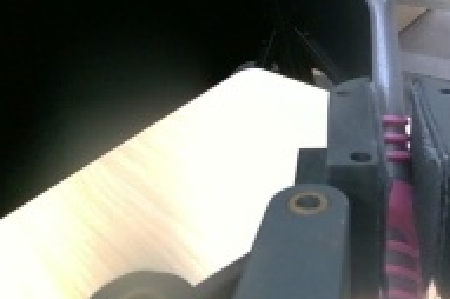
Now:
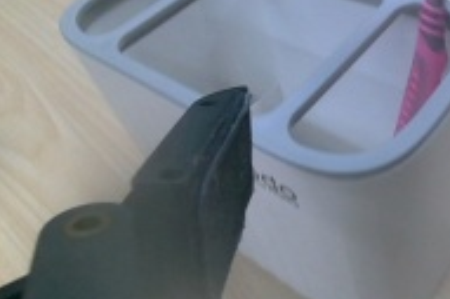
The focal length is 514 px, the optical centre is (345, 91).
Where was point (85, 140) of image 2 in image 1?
out of view
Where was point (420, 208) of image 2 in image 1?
out of view
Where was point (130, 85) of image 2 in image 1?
out of view
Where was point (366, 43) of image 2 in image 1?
out of view
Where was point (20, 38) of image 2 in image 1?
[76, 284]
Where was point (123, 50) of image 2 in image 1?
out of view
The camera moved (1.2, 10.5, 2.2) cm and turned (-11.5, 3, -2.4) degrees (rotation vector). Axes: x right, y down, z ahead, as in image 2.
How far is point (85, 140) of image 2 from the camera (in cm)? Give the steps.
In image 1: out of view, so can't triangulate
Estimated depth ≈ 30.6 cm
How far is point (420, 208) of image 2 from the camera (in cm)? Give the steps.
In image 1: out of view, so can't triangulate
Estimated depth ≈ 15.1 cm
